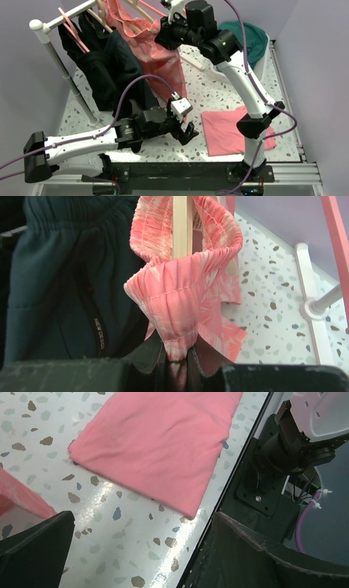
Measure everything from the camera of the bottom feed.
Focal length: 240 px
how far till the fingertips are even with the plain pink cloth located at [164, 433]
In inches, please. 9.5in from the fingertips.
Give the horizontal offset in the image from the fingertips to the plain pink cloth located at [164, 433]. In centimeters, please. Roughly 2.4cm to the right for the plain pink cloth located at [164, 433].
